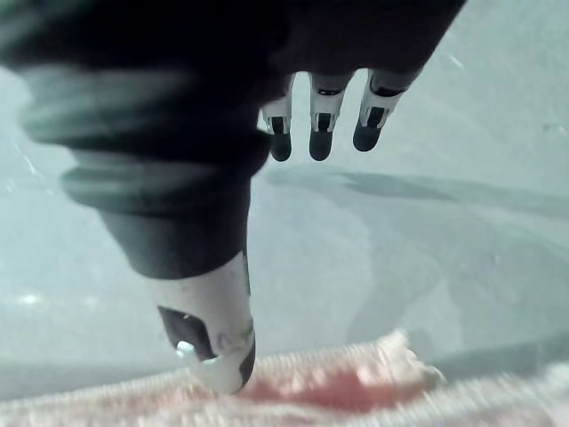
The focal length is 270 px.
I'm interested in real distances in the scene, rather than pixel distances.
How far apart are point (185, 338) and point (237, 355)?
20 mm

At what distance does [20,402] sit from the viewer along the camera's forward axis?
176mm

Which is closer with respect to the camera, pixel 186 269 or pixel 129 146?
pixel 129 146

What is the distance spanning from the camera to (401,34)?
71mm

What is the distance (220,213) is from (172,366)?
0.576ft

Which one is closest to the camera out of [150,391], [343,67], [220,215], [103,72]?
[103,72]

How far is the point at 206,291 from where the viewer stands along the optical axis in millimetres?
72

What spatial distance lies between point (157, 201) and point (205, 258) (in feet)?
0.064

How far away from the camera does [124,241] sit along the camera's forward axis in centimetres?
6.2

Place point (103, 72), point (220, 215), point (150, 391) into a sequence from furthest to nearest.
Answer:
point (150, 391) > point (220, 215) > point (103, 72)

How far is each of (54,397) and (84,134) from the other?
230mm

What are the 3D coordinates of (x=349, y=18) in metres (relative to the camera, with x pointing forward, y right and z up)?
(0.061, 0.016, 0.046)

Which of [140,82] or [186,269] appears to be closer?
[140,82]

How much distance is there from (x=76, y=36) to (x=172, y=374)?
0.198 m

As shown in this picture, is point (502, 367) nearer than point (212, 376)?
No

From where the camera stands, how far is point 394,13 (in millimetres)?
64

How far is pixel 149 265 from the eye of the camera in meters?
0.065

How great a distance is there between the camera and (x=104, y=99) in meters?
0.042

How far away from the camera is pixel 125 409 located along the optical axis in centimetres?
16.8

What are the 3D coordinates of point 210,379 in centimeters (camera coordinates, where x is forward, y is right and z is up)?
(8.6, -2.1, -5.0)

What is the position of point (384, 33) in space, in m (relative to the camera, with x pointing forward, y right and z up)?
(0.070, 0.028, 0.050)

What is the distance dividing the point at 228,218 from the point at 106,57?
0.122 ft

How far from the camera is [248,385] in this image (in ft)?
0.570
